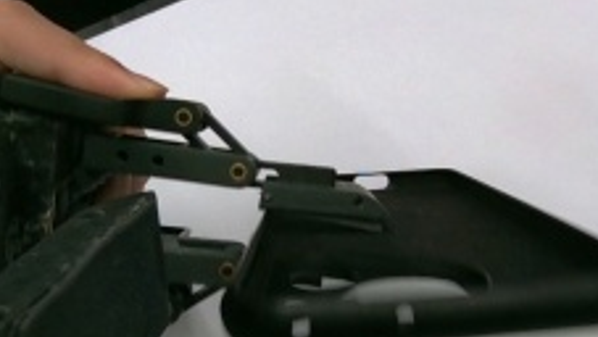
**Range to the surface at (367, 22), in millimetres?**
398 millimetres.

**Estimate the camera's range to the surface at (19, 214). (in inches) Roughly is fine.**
6 inches.

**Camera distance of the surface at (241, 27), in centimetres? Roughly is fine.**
42 centimetres.

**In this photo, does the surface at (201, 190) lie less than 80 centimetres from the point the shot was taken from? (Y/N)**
Y.

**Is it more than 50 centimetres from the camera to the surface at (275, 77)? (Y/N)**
N.

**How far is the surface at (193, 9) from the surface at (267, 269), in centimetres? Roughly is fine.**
33 centimetres.

